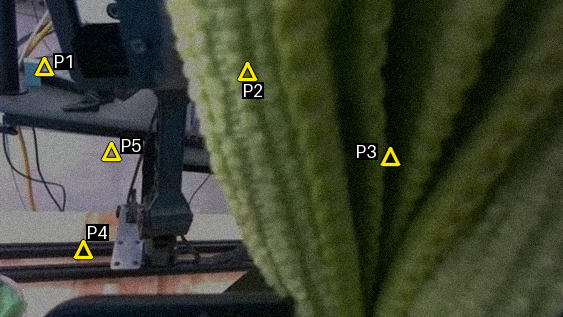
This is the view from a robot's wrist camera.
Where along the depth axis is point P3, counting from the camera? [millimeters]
59
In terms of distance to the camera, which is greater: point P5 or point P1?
point P5
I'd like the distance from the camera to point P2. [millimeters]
52
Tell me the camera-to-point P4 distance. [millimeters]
614
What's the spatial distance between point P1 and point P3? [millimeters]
1074
